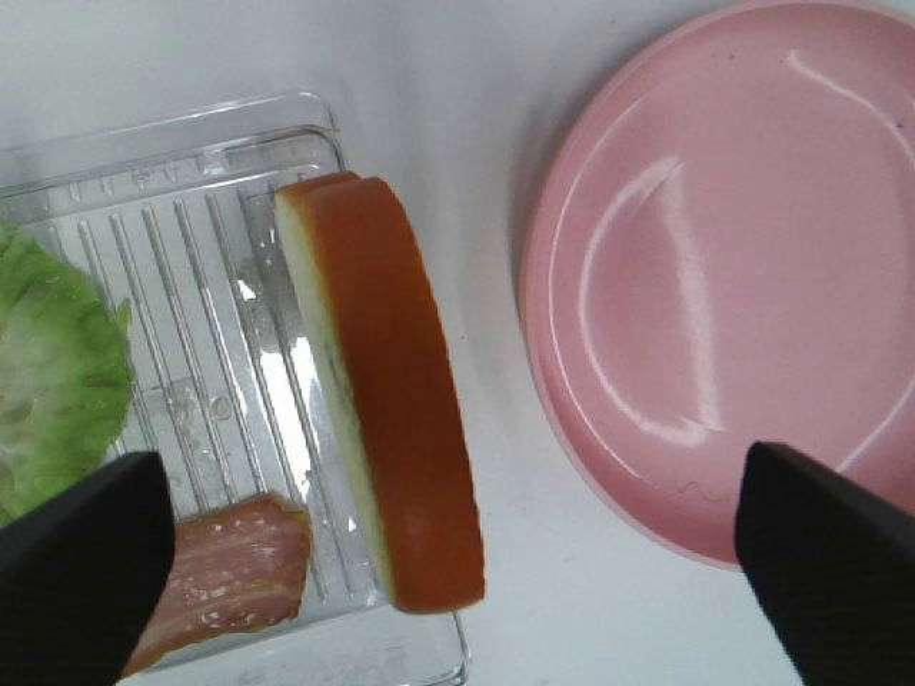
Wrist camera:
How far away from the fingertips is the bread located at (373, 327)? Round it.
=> approx 3 cm
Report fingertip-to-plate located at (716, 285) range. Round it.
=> I estimate 19 cm.
